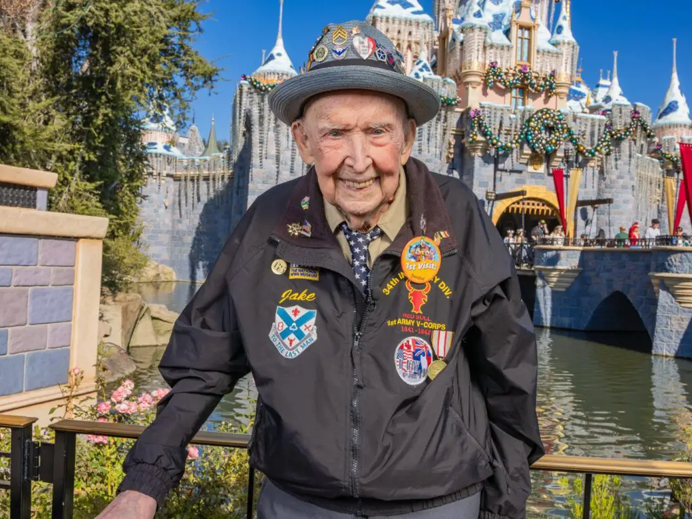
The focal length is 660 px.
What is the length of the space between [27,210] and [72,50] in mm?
8541

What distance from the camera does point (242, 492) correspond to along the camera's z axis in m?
3.75

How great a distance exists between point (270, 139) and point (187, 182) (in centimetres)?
981

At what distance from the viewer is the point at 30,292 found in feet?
15.8

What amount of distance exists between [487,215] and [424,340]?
470 mm

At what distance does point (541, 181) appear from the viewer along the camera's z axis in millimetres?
30929

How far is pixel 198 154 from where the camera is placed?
59341 millimetres

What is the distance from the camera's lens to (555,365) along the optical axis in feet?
53.2

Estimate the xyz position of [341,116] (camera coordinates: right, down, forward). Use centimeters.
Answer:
(-1, -38, 176)

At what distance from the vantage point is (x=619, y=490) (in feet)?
24.1

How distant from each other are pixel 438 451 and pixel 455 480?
9cm

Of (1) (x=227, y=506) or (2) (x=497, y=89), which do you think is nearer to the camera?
(1) (x=227, y=506)

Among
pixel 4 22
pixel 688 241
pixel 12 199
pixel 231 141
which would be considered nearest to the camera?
pixel 12 199

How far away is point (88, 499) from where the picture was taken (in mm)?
3524

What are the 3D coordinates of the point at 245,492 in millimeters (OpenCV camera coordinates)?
(-583, 1349, 3796)

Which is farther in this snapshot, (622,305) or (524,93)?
(524,93)

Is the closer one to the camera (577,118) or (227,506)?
(227,506)

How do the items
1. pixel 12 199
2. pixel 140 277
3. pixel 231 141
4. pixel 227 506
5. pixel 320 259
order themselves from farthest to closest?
pixel 231 141
pixel 140 277
pixel 12 199
pixel 227 506
pixel 320 259

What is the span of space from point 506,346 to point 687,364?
16892mm

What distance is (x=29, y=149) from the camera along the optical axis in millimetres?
11296

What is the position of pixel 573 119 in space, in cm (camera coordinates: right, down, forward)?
(1086, -670, 3119)

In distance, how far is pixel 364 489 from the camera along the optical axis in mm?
1600

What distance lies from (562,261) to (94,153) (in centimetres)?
1534
